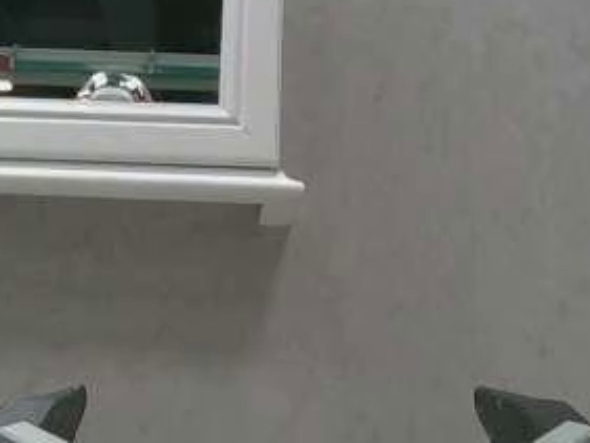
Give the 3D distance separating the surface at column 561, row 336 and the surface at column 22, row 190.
My estimate is 487 mm.
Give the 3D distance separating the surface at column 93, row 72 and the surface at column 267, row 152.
My estimate is 161 mm.
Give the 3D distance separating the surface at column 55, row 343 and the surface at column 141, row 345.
My estimate is 76 mm.
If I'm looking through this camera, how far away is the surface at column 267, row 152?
Depth: 644 mm.
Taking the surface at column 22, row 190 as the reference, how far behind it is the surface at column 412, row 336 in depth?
Around 110 mm, I think.
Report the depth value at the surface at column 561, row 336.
The surface at column 561, row 336 sits about 753 mm away.
